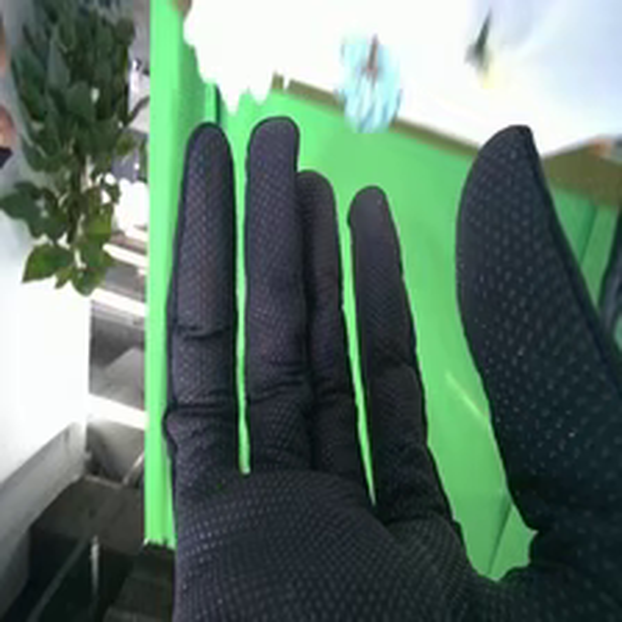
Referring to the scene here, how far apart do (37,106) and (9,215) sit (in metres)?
0.517

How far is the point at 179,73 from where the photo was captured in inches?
43.85

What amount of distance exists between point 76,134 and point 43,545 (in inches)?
75.36

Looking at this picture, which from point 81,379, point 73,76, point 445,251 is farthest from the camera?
point 81,379

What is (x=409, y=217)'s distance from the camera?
3.558 feet

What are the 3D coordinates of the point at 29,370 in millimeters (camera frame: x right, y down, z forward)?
(-2377, 290, 2594)

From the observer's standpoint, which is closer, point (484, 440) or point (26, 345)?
point (484, 440)

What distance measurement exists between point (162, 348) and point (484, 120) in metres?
1.296

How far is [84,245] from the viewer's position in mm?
2511

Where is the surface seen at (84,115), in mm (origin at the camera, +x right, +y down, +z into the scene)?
(-1629, -775, 2208)

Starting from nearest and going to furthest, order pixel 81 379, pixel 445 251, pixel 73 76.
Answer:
1. pixel 445 251
2. pixel 73 76
3. pixel 81 379

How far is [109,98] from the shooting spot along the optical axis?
2.351 m

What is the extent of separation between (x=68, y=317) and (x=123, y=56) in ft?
5.268

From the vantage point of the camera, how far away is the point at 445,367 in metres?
1.154

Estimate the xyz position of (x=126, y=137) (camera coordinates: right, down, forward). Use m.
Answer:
(-1.469, -0.756, 2.437)

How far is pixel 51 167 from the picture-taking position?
224.9cm

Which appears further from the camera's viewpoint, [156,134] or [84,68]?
[84,68]

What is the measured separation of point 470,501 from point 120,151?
2.695 m

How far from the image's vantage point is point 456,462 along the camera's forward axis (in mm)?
1206

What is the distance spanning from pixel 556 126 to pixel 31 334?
3.460m

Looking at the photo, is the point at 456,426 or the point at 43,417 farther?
the point at 43,417

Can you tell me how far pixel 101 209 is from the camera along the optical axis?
250.3 centimetres

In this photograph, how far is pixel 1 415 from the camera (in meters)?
2.378
